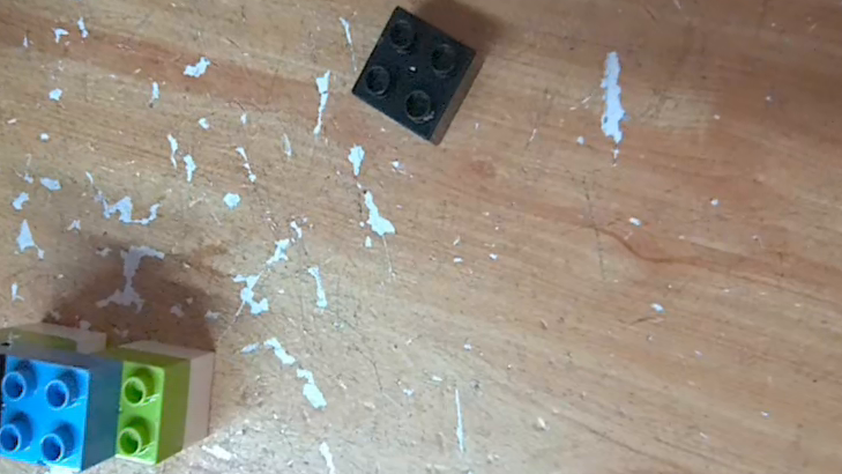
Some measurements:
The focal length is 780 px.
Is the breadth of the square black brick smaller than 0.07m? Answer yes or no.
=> yes
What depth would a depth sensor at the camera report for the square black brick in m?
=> about 0.259m
